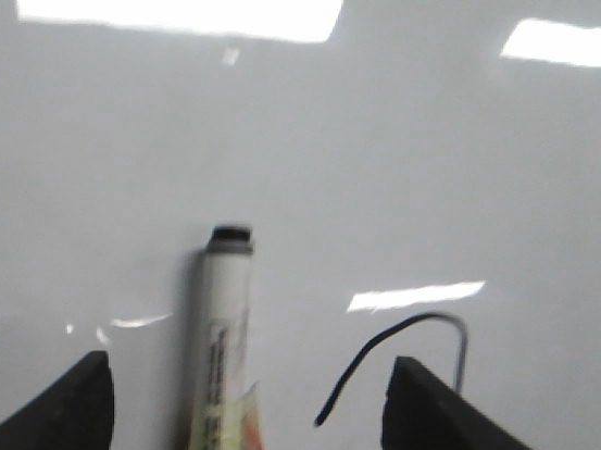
Are the gripper fingertips closer than 20 cm to the white marker located at column 215, row 428?
a: Yes
b: No
=> a: Yes
